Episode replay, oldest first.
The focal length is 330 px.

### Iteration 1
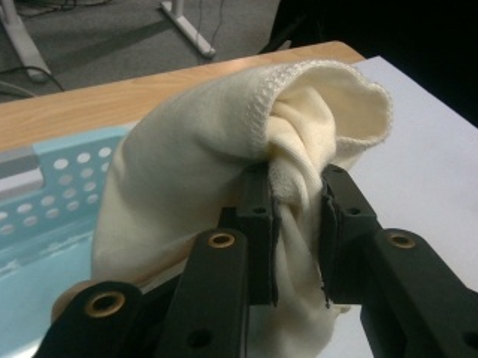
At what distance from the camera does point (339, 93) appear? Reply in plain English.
Around 10.8 cm.

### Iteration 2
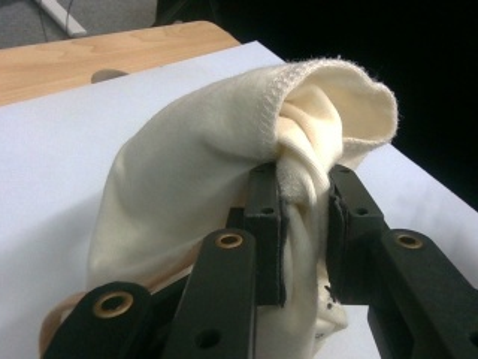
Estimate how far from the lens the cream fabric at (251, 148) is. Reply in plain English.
9.5 cm from the camera.
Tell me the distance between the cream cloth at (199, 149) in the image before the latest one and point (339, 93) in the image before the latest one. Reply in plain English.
That's roughly 5.1 cm.
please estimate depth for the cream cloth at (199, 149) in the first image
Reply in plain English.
Around 10.5 cm.
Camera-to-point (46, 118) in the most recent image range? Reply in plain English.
About 29.1 cm from the camera.
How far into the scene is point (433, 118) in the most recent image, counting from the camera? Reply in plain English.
About 74.9 cm from the camera.
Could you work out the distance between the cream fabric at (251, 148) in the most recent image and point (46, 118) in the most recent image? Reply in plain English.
I'd say 26.1 cm.
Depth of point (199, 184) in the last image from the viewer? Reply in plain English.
It's 11.2 cm away.
